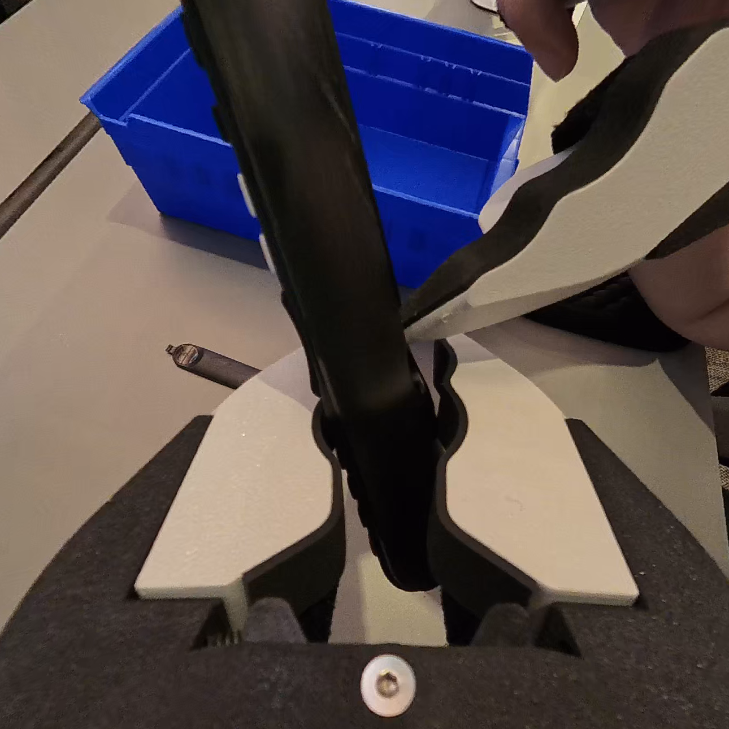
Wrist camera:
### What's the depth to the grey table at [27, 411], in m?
0.316 meters.

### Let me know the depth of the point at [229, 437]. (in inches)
3.5 inches.

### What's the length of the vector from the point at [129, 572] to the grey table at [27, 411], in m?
0.313 meters.

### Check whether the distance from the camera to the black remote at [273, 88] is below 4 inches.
Yes.

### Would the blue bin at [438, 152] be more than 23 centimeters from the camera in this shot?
Yes.

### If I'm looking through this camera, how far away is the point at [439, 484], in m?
0.078 meters.

